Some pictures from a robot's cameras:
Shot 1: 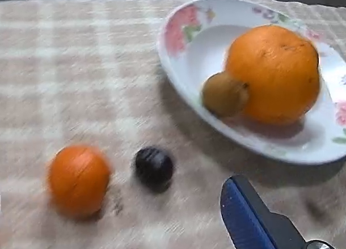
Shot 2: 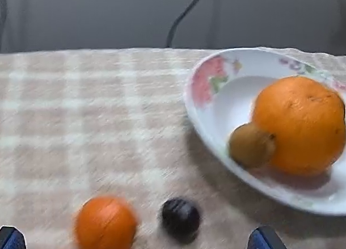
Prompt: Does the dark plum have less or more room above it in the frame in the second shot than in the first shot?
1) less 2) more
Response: 2)

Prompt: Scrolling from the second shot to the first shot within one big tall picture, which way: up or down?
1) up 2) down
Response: 2)

